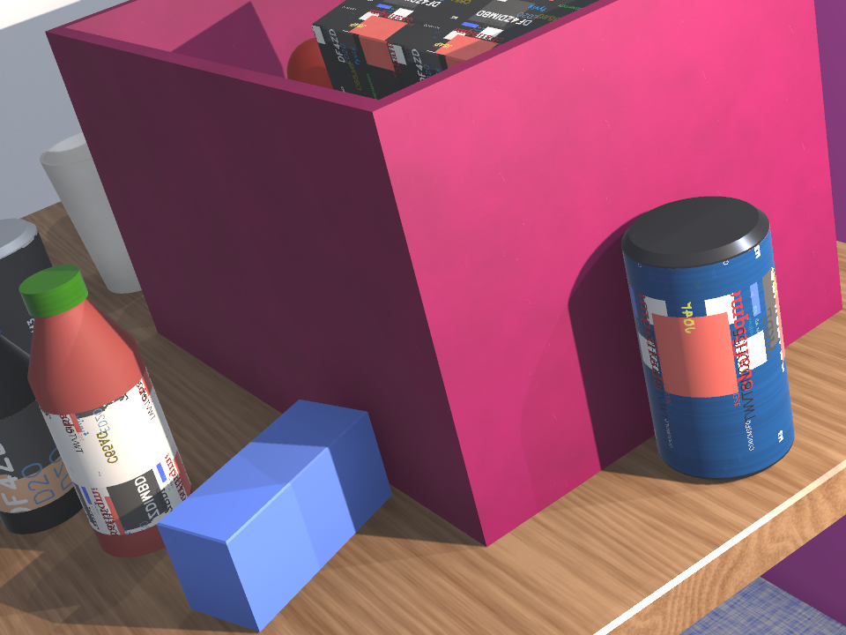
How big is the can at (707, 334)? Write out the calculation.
True size ≈ 13.4 cm
Edges: (691, 197), (725, 481)
Size in pixels = √((725 − 691)² + (481 − 197)²) = 286 px
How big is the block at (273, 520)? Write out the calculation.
True size ≈ 11.9 cm
Edges: (186, 597), (373, 433)
Size in pixels = √((373 − 186)² + (597 − 433)²) = 249 px
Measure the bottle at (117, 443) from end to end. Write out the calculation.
True size ≈ 15.6 cm
Edges: (43, 270), (162, 548)
Size in pixels = √((162 − 43)² + (548 − 270)²) = 302 px
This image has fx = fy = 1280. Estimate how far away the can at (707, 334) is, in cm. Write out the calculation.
Distance from the camera = focal length × true size ÷ size in pixels = 1280 × 13.4 ÷ 286 = 60.0 cm
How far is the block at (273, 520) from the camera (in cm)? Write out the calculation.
Distance from the camera = focal length × true size ÷ size in pixels = 1280 × 11.9 ÷ 249 = 61.2 cm
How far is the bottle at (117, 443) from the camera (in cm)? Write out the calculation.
Distance from the camera = focal length × true size ÷ size in pixels = 1280 × 15.6 ÷ 302 = 66.1 cm
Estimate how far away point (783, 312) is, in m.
0.690
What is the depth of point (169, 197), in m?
0.752
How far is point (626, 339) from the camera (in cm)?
62.5
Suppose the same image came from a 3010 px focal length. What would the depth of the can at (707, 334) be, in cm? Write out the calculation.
Distance from the camera = focal length × true size ÷ size in pixels = 3010 × 13.4 ÷ 286 = 141.0 cm
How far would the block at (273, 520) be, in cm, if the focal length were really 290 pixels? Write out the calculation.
Distance from the camera = focal length × true size ÷ size in pixels = 290 × 11.9 ÷ 249 = 13.9 cm
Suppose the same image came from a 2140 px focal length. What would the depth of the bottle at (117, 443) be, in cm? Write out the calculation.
Distance from the camera = focal length × true size ÷ size in pixels = 2140 × 15.6 ÷ 302 = 110.5 cm
